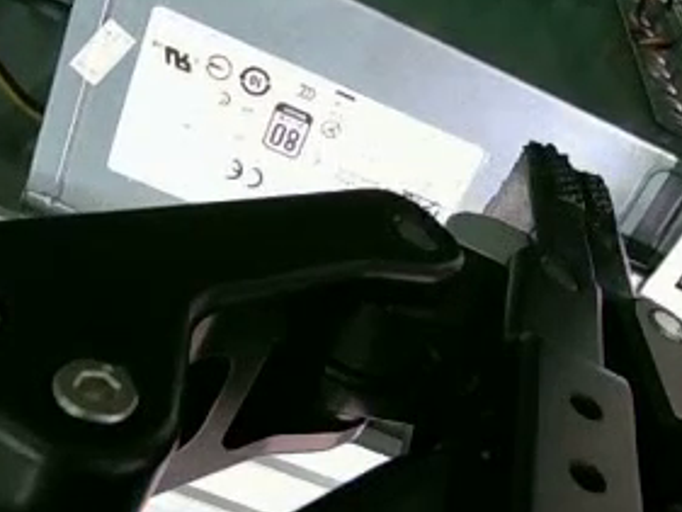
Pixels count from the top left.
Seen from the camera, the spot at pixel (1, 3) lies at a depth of 365 mm.
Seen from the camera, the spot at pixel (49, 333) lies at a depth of 82 mm.
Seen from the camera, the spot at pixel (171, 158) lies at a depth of 229 mm.
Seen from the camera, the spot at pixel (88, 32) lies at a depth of 217 mm.
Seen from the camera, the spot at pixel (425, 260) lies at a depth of 112 mm.
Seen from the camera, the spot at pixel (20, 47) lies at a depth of 341 mm.
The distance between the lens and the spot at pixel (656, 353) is 112 mm.
